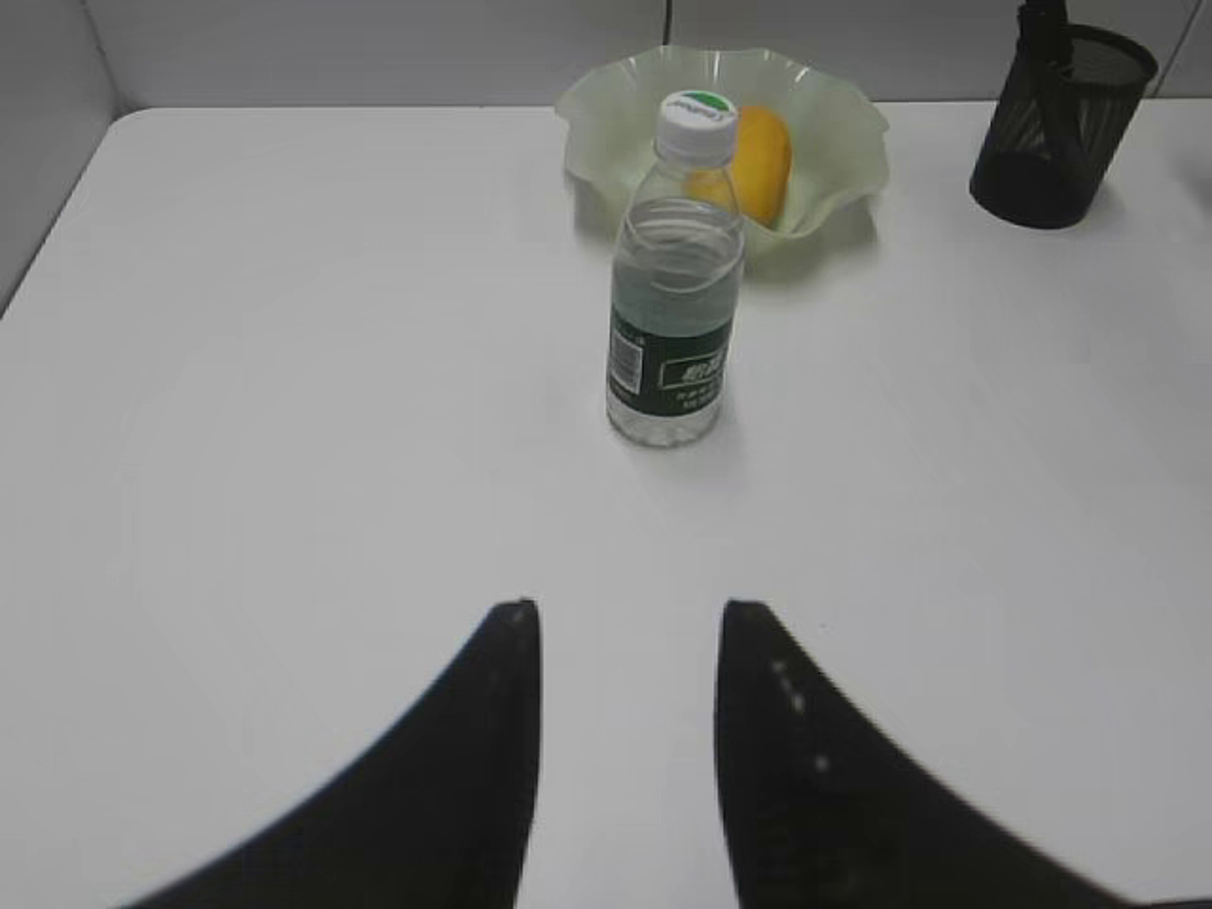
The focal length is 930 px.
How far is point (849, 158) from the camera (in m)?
0.594
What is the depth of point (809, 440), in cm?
47.4
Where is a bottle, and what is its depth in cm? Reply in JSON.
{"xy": [677, 305], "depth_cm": 40.1}
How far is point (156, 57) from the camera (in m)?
0.649
